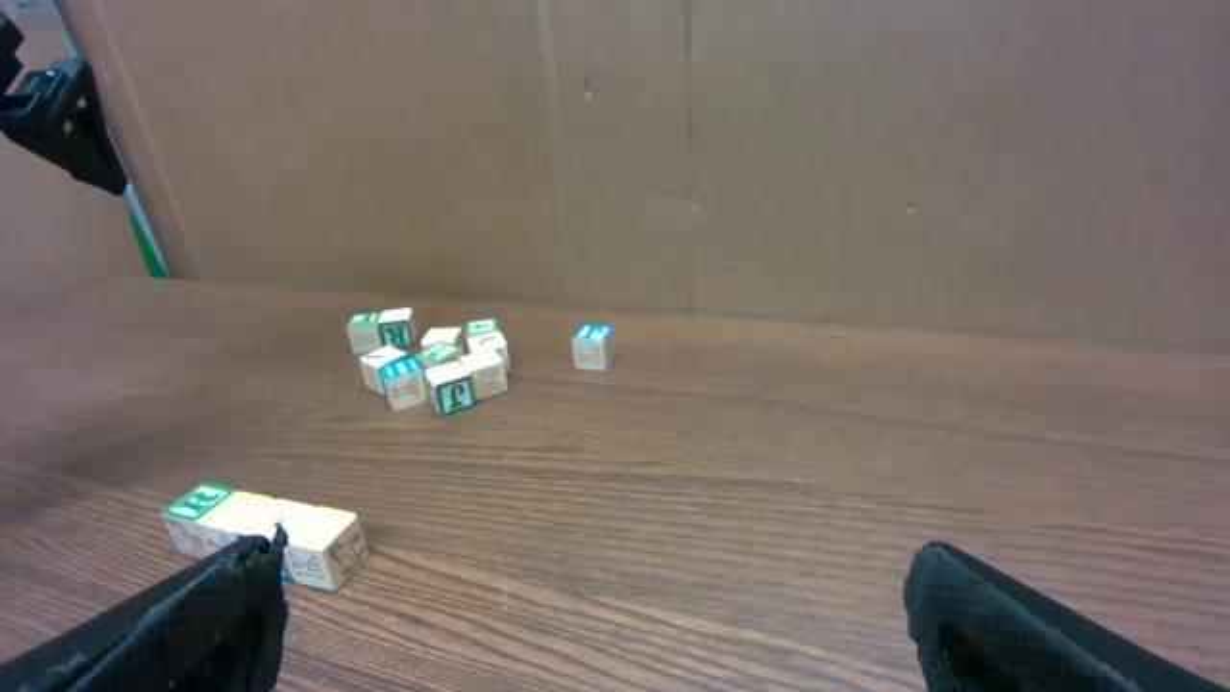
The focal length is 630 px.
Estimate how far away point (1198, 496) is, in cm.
35.3
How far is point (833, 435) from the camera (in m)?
0.436
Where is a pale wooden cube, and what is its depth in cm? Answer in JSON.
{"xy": [485, 364], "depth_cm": 51.2}
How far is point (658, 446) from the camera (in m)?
0.442
